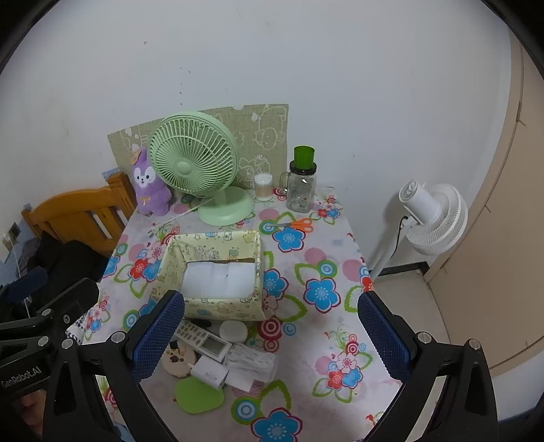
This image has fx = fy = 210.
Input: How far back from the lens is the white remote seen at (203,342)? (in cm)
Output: Roughly 33.0 cm.
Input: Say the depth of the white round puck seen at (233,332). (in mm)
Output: Roughly 354 mm.
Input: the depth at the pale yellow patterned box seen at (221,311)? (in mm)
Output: Roughly 338 mm.
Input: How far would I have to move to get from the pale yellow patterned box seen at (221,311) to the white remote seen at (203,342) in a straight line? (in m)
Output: Roughly 0.073 m.
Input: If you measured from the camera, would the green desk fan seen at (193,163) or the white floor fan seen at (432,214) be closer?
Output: The green desk fan.
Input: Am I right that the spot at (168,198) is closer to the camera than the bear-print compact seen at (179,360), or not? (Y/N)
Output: N.
